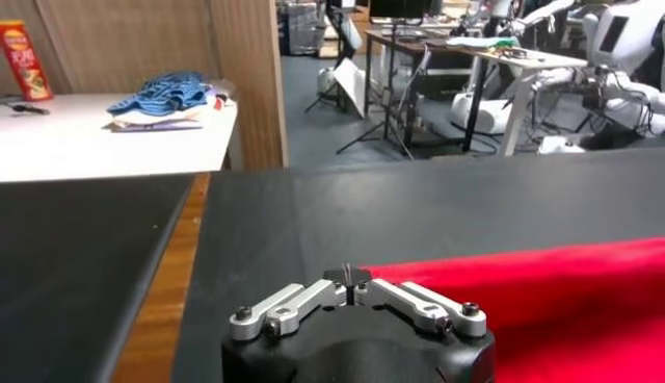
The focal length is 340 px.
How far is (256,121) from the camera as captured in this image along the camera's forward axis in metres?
1.128

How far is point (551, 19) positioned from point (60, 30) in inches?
117.62

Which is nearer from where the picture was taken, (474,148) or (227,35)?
(227,35)

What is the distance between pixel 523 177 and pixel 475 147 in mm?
2223

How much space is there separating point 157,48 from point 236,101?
450mm

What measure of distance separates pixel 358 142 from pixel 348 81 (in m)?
0.803

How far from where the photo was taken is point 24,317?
34.2 cm

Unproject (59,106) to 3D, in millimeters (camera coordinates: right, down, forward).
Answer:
(-757, -239, 939)

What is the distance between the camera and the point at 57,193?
1.802 feet

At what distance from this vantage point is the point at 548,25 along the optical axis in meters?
2.559

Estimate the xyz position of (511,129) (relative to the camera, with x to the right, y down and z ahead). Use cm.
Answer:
(95.2, -33.6, 180.6)

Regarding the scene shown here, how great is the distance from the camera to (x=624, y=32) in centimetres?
162.6

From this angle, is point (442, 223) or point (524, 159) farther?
point (524, 159)

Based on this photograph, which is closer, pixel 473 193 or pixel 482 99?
pixel 473 193

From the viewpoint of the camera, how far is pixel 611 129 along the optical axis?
1.900 metres

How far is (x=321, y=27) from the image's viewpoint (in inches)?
213.04

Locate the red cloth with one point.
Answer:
(561, 303)

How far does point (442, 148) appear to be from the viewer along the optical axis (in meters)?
2.646
